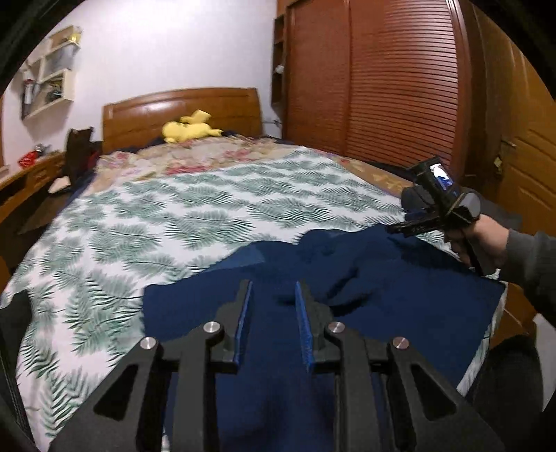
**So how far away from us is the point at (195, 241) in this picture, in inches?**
16.3 in

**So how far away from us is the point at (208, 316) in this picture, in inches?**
9.3 in

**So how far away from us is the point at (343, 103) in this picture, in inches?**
41.9 in

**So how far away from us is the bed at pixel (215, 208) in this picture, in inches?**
21.7 in

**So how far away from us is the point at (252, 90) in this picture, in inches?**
68.3 in

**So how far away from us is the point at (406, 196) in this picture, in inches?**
20.1 in

